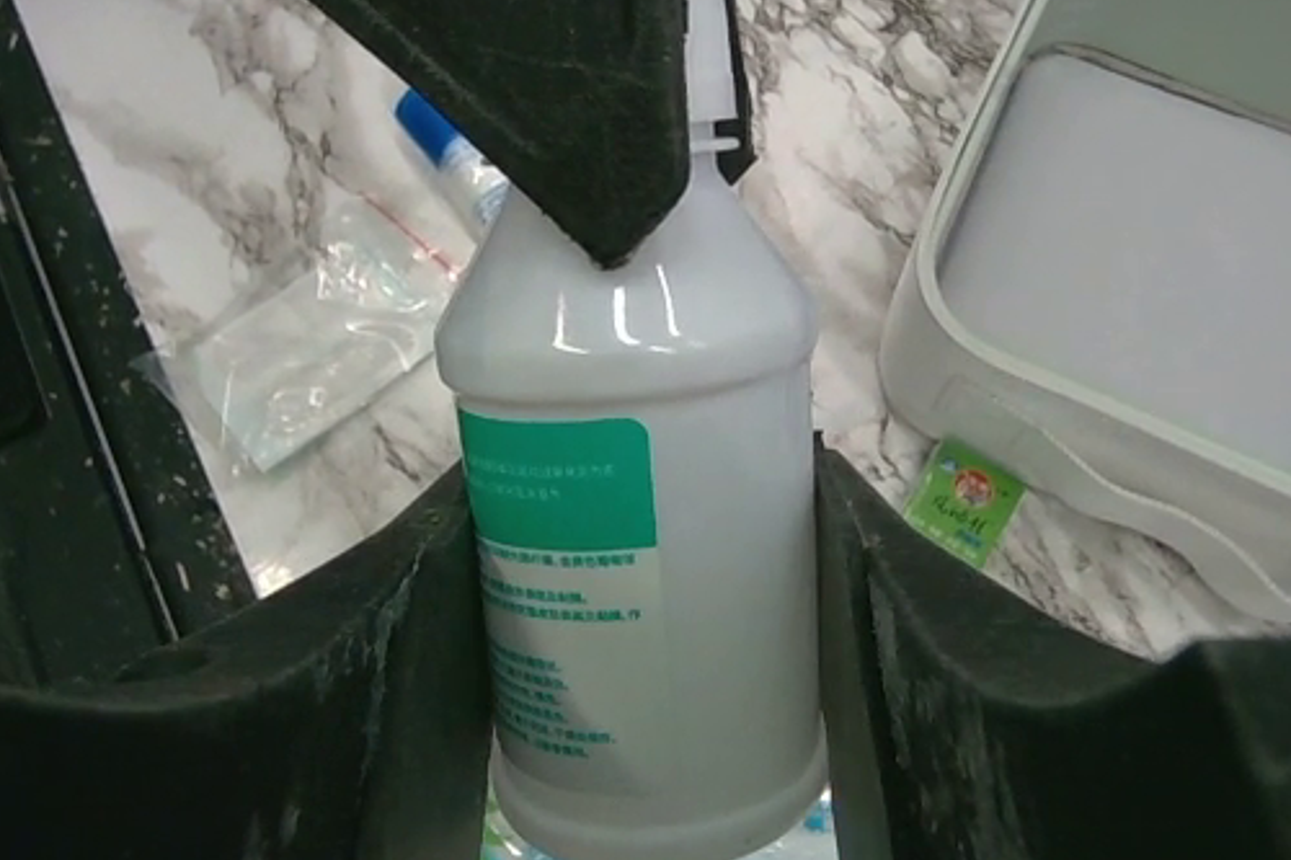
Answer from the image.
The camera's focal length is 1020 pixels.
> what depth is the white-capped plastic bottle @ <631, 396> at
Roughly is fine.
Depth: 11 cm.
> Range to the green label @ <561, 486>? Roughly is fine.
Roughly 11 cm.
